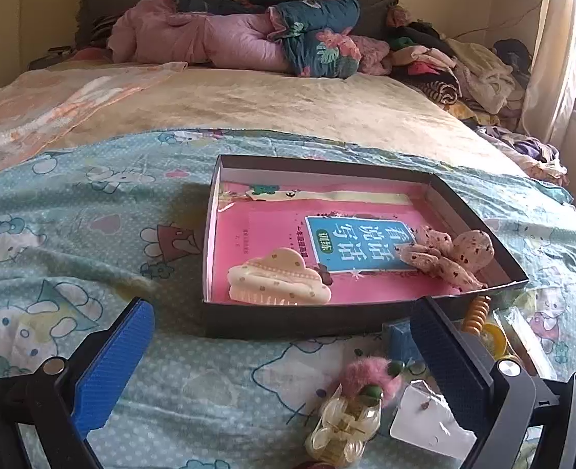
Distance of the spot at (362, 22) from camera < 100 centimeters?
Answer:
no
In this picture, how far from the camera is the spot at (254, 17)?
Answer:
I'd estimate 106.8 centimeters.
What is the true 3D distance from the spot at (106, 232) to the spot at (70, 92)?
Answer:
Just about 74.7 centimeters.
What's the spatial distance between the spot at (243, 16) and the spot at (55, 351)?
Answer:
Estimated: 131.2 centimeters.
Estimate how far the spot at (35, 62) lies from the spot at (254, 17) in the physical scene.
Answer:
Just about 175.8 centimeters.
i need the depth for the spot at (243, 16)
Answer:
Maybe 105.5 centimeters.
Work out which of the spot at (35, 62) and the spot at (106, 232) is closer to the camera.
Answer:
Closer: the spot at (106, 232)
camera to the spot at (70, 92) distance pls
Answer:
I'd say 69.7 centimeters.
